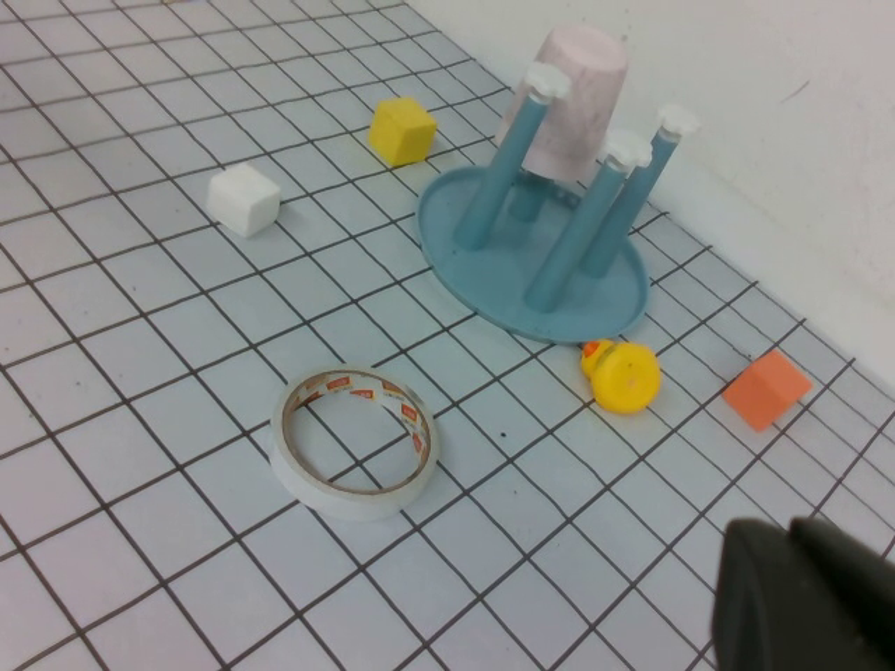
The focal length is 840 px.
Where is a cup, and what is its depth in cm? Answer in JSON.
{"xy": [576, 102], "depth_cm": 55.3}
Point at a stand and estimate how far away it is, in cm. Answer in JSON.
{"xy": [539, 273], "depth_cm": 58.6}
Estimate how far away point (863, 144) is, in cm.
62.1
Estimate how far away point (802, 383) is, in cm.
59.0
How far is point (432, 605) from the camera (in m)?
0.422
